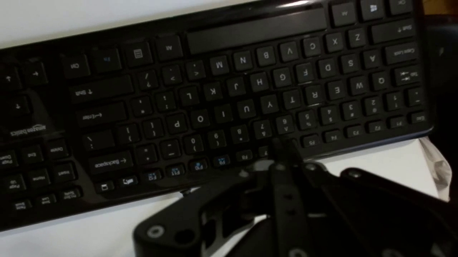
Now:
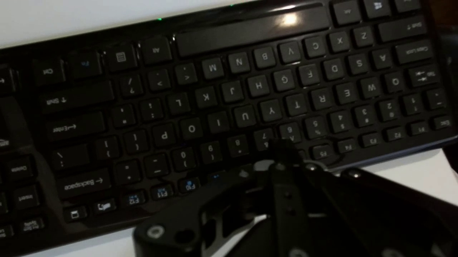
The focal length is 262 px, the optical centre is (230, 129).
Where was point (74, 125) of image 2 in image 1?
[100, 114]
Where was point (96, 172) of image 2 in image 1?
[120, 153]
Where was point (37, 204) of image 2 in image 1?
[73, 178]
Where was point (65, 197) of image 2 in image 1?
[95, 173]
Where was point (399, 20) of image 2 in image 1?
[391, 22]
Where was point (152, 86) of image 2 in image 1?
[166, 81]
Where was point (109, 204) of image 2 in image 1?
[132, 179]
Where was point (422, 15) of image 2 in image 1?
[412, 18]
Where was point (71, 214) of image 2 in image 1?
[102, 187]
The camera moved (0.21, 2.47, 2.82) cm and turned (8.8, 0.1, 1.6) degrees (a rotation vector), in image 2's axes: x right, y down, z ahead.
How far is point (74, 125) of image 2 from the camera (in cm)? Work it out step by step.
Match in image 1: (100, 114)
Lens distortion: small
Without the rotation = (100, 114) rotated by (-8.8, -0.1, -1.6) degrees = (99, 158)
Disparity in y = 158 - 125 = 33 px
Pixels from centre = 158 - 129 = 29 px
Depth = (focal length * move down - pixels from centre * move ahead) / disparity = (262 * 2.47 - 29 * 2.82) / 33 = (647.14 - 81.78) / 33 = 565.36 / 33 = 17.1 cm
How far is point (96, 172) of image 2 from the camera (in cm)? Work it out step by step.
Match in image 1: (120, 153)
Lens distortion: small
Without the rotation = (120, 153) rotated by (-8.8, -0.1, -1.6) degrees = (118, 198)
Disparity in y = 198 - 172 = 26 px
Pixels from centre = 198 - 129 = 69 px
Depth = (focal length * move down - pixels from centre * move ahead) / disparity = (262 * 2.47 - 69 * 2.82) / 26 = (647.14 - 194.58) / 26 = 452.56 / 26 = 17.4 cm
